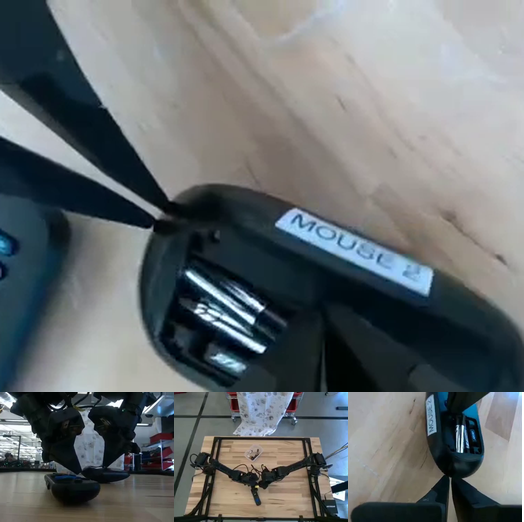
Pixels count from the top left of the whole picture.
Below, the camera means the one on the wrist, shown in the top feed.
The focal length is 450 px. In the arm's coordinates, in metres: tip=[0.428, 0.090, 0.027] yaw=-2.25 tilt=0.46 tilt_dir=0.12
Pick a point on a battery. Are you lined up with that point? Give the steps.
Battery: at (234, 309)
Going straight down, the gripper lands at: (352, 302)
Offset right in the picture ≈ -0.025 m
Offset up in the picture ≈ 0.002 m
Picture right, in the arm's axes = (cos(yaw), sin(yaw)) = (cos(-2.25), sin(-2.25)) = (-0.628, -0.778)
Picture up, in the arm's axes = (-sin(yaw), cos(yaw)) = (0.778, -0.628)
Move = offset right * picture right + offset up * picture up = -0.025 * (-0.628, -0.778) + 0.002 * (0.778, -0.628) = (0.017, 0.018) m
New position = tip + move = (0.428, 0.090) + (0.017, 0.018) = (0.445, 0.108) m
Length of the move = sqrt(0.017^2 + 0.018^2) = 0.025 m
Lined up (within 0.02 m)? 0.025 >= 0.02, so no
